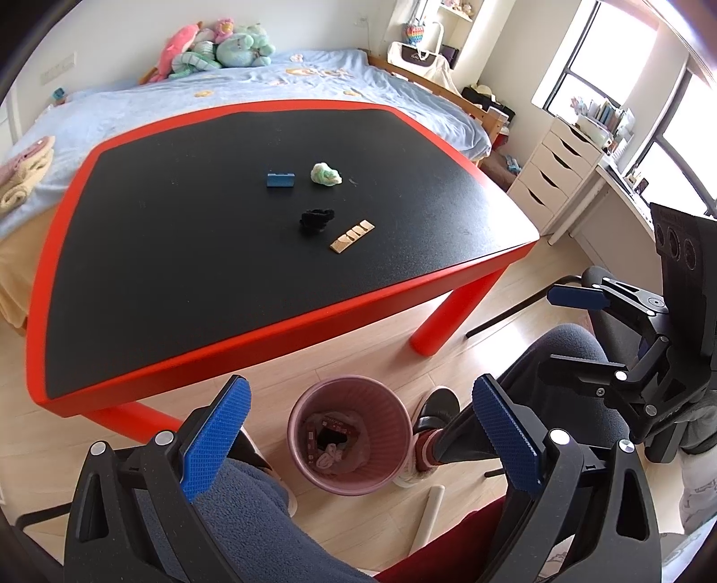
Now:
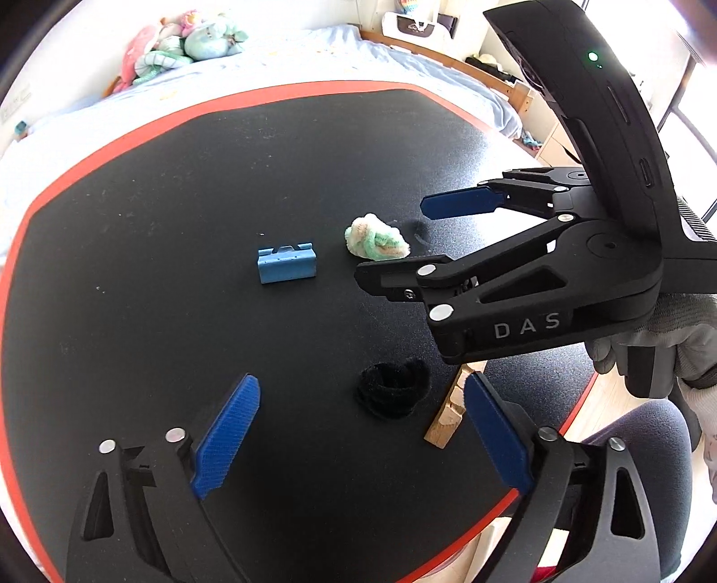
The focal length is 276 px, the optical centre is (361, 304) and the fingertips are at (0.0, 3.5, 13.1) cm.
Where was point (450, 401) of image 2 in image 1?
[346, 234]
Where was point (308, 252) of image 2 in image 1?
[291, 174]
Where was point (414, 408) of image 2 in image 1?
[325, 231]
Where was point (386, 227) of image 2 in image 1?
[330, 169]
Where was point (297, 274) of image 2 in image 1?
[284, 184]
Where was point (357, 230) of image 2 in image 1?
[316, 168]
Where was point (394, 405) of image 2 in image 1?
[314, 224]
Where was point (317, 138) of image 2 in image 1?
[311, 133]
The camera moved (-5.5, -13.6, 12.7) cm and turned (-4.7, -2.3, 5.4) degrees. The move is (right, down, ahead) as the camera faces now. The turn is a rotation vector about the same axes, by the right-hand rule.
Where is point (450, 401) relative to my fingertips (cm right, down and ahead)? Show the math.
Match in image 1: (346, 234)
Lens distortion: small
Without the rotation = (346, 234) rotated by (4.7, 2.3, -5.4) degrees = (349, 211)
Shift in y = 211 - 401 = -190 px
Pixels from centre = 211 - 304 = -93 px
Depth = (focal length * move down - pixels from centre * move ahead) / shift = (276 * (-13.6) - (-93) * 12.7) / (-190) = (-3753.6 - (-1181.1)) / (-190) = -2572.5 / (-190) = 13.5 cm
Right of the camera ≈ 4.7 cm
Down from the camera ≈ 5.1 cm
From the fingertips = (right, down, depth) - fingertips = (4.7, 5.1, 13.5) - (0.0, 3.5, 13.1) = (4.7, 1.6, 0.4) cm
Would closing now pinch that exact spot? maybe
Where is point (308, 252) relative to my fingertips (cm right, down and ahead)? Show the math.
Match in image 1: (291, 174)
Lens distortion: too large to triangulate
Depth by eye ≈ 14.7 cm
Right of the camera = (x - centre x) * depth / focal length = (308 - 361) * 14.7 / 276 = -2.8 cm
Down from the camera = (y - centre y) * depth / focal length = (252 - 304) * 14.7 / 276 = -2.8 cm
From the fingertips = (right, down, depth) - fingertips = (-2.8, -2.8, 14.7) - (0.0, 3.5, 13.1) = (-2.8, -6.3, 1.6) cm
Would closing now pinch that exact spot? no
